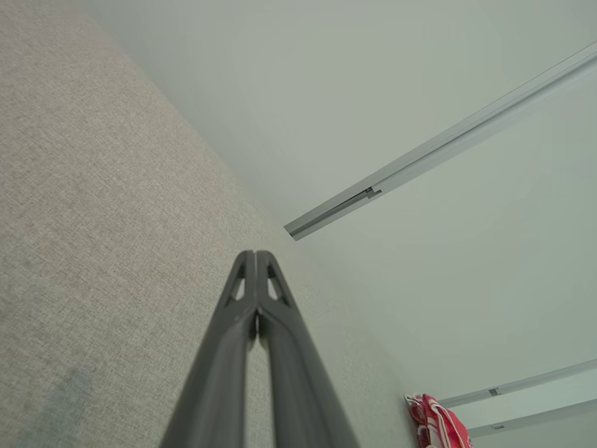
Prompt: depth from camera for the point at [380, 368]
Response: Approximately 52.9 centimeters.

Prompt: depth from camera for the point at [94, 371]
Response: Approximately 14.4 centimeters.

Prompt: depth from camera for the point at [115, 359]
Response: Approximately 15.5 centimeters.

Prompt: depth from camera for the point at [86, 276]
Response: Approximately 16.1 centimeters.

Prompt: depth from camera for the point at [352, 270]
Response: Approximately 88.7 centimeters.

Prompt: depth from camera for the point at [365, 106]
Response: Approximately 63.3 centimeters.

